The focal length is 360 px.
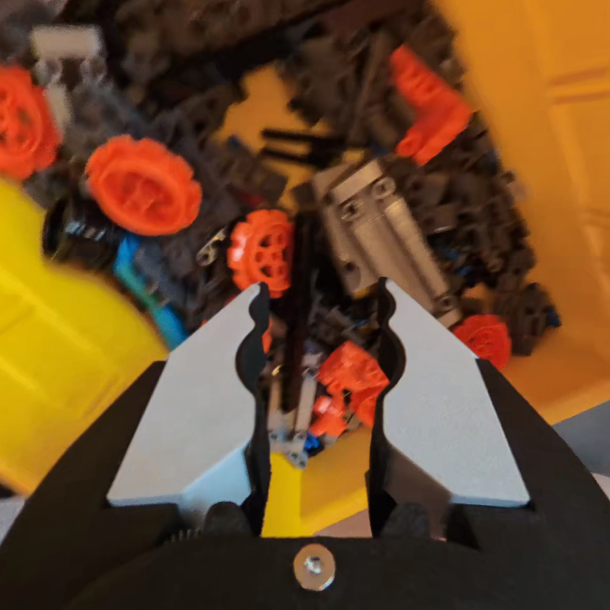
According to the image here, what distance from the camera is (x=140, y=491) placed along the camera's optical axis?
2.53 inches

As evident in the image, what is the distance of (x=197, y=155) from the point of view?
0.153 m

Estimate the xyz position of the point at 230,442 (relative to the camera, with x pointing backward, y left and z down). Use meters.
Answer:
(-0.072, 0.015, 0.028)

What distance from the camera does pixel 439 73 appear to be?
14.1cm

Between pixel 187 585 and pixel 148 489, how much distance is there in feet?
0.068

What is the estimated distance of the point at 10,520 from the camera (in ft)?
3.117

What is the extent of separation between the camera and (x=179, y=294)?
17.6 centimetres

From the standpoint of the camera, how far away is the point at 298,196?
0.562ft

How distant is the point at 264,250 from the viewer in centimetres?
16.1

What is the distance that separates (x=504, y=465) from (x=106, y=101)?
0.168 m

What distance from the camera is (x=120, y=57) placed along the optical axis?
142 mm

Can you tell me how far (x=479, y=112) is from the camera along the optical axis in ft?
0.492

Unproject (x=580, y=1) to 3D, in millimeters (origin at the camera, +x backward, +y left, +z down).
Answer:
(-88, -69, -76)

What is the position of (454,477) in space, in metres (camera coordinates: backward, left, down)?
(-0.063, -0.027, 0.031)
